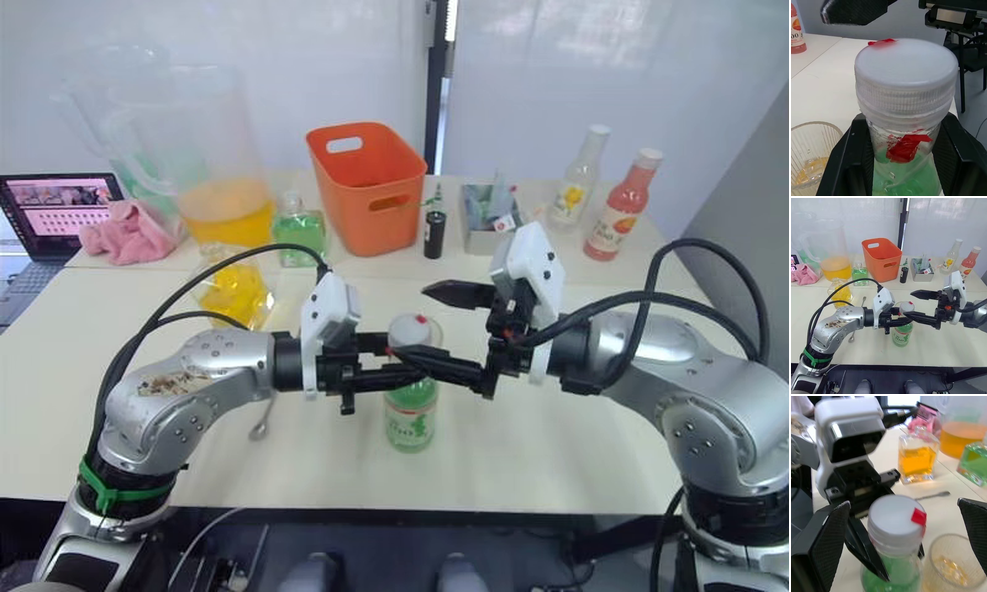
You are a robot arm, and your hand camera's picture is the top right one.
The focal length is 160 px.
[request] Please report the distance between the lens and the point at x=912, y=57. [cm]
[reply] That's 6.1 centimetres.
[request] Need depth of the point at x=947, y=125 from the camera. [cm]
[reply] The point at x=947, y=125 sits about 6.9 centimetres away.
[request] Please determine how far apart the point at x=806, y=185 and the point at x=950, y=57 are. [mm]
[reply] 140 millimetres
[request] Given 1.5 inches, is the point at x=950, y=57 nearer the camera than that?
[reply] No
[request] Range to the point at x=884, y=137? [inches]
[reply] The point at x=884, y=137 sits about 2.4 inches away.
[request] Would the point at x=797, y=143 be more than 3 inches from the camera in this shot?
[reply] Yes
